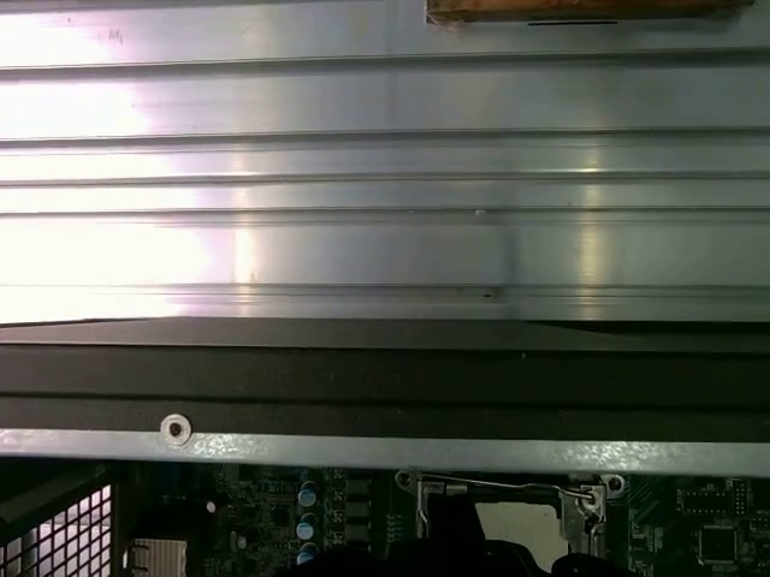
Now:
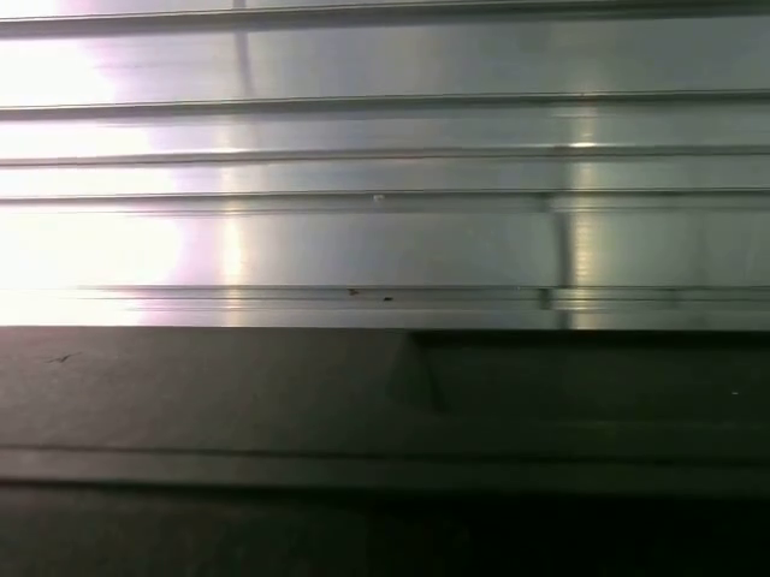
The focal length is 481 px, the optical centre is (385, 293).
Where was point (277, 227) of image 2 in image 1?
[392, 235]
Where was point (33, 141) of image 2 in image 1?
[186, 162]
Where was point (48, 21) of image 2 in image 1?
[203, 63]
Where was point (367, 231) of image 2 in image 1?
[468, 239]
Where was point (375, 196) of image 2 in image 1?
[476, 210]
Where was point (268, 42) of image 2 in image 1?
[389, 82]
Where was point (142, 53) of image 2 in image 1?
[281, 89]
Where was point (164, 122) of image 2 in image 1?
[299, 146]
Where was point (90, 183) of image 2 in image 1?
[234, 197]
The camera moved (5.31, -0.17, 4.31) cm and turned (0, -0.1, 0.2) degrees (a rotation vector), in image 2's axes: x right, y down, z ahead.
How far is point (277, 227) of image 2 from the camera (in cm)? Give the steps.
Same point in image 1: (392, 235)
Lens distortion: small
With the camera's turn undone = (392, 235) rotated by (0, 0.1, -0.2) degrees = (393, 235)
Shift in x = 393 - 277 = 116 px
Pixels from centre = 393 - 385 = 8 px
Depth = (focal length * move right - pixels from centre * move ahead) / shift = (481 * 5.31 - 8 * 4.31) / 116 = (2554.11 - 34.48) / 116 = 2519.63 / 116 = 21.7 cm
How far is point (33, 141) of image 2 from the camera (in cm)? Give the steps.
Same point in image 1: (186, 162)
Lens distortion: small
With the camera's turn undone = (186, 162) rotated by (0, 0.1, -0.2) degrees = (187, 163)
Shift in x = 187 - 33 = 154 px
Pixels from centre = 187 - 385 = -198 px
Depth = (focal length * move right - pixels from centre * move ahead) / shift = (481 * 5.31 - (-198) * 4.31) / 154 = (2554.11 - (-853.38)) / 154 = 3407.49 / 154 = 22.1 cm
